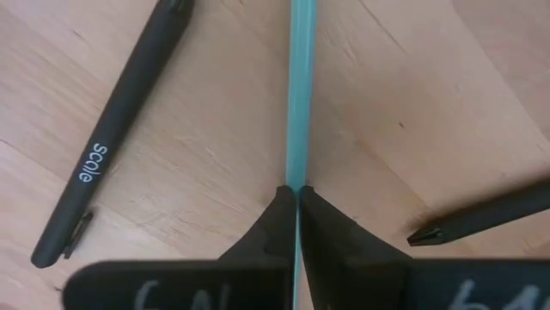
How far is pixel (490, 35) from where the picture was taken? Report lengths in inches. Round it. 3
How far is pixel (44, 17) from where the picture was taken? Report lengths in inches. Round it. 3
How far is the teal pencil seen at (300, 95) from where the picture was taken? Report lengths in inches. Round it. 4
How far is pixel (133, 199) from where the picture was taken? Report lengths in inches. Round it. 5
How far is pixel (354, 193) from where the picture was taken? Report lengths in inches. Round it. 4
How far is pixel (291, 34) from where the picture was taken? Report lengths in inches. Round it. 3
